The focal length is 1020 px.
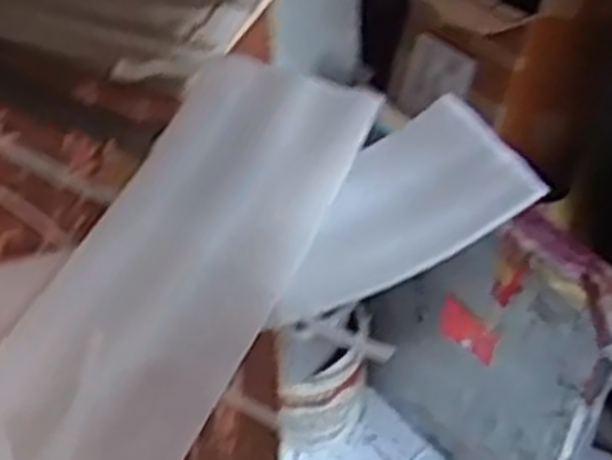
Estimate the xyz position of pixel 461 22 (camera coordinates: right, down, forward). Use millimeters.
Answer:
(174, -232, 1165)

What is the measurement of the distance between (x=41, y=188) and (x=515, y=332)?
78.7cm

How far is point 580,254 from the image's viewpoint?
3.511 feet

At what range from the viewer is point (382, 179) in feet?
1.903

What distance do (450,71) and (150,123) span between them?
0.705 m

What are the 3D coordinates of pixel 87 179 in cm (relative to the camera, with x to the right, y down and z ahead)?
(-12.5, -2.8, 58.9)

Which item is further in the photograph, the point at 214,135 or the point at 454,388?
the point at 454,388

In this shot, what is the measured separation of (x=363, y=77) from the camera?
52.26 inches

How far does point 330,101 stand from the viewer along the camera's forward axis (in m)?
0.566

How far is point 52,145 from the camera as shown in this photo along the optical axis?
2.013 feet

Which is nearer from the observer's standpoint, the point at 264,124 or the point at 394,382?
the point at 264,124

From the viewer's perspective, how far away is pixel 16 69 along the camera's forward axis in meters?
0.647

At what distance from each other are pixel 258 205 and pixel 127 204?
0.235ft

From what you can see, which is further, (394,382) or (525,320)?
(394,382)

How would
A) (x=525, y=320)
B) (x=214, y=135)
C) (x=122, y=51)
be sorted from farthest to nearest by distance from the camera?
1. (x=525, y=320)
2. (x=122, y=51)
3. (x=214, y=135)

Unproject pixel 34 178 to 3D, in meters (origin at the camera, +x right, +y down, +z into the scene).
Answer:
(-0.155, -0.029, 0.589)

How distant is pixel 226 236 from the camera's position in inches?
21.10

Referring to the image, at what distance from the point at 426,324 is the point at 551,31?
413 mm

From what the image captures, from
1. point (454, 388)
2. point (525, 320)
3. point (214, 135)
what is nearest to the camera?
point (214, 135)

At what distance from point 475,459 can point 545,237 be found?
449 mm

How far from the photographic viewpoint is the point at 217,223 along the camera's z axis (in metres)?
0.536

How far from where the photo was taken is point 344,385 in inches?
56.50

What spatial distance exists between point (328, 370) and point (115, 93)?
0.843m
